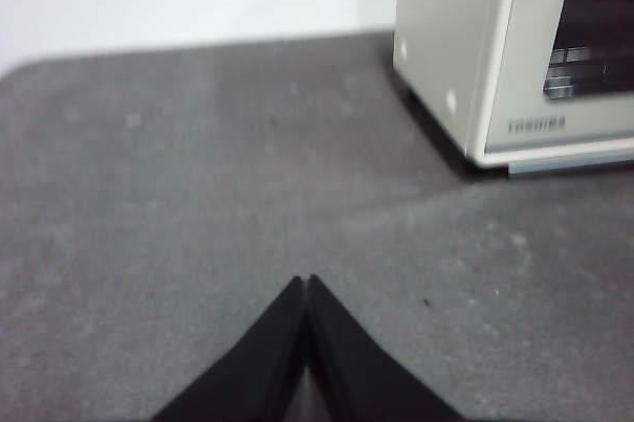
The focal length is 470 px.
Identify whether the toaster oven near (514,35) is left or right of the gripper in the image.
right

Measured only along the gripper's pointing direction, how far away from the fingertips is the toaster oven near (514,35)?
19.6 centimetres

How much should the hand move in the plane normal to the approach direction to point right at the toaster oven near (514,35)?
right 12.5 centimetres and up 4.9 centimetres

